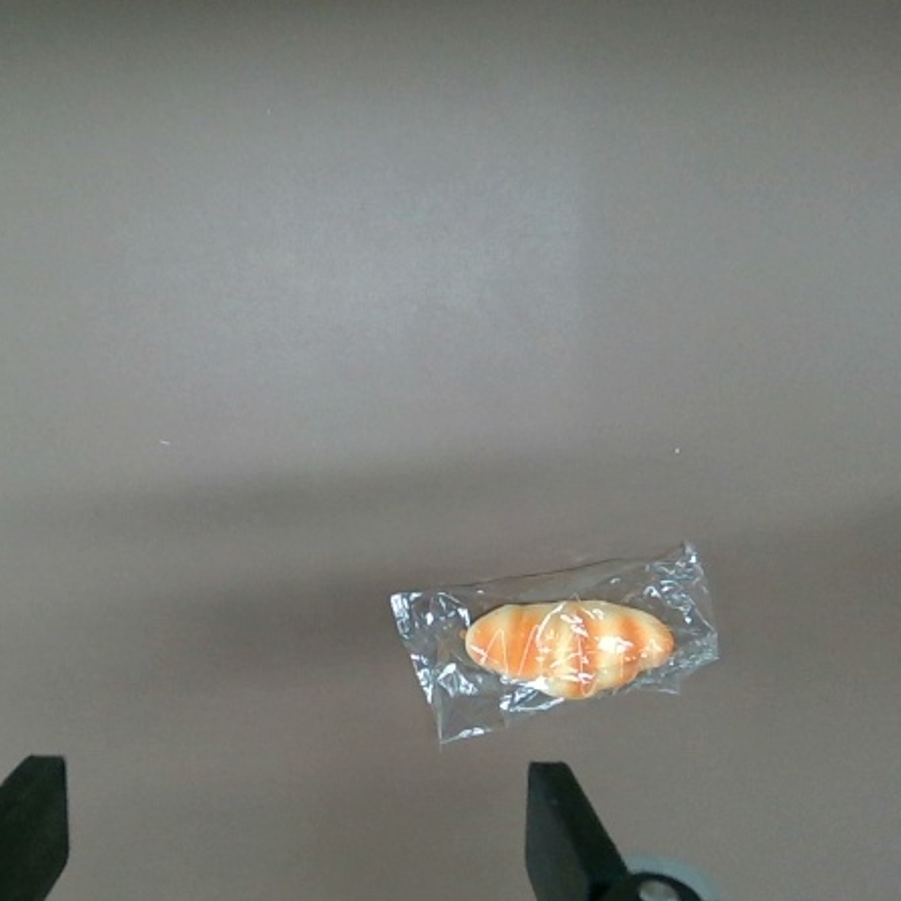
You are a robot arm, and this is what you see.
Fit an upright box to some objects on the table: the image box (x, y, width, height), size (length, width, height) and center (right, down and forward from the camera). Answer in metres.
1. plastic wrapped bread roll: [464, 601, 209, 98], [0.129, 0.056, 0.039], [0.074, 0.125, 0.514] m

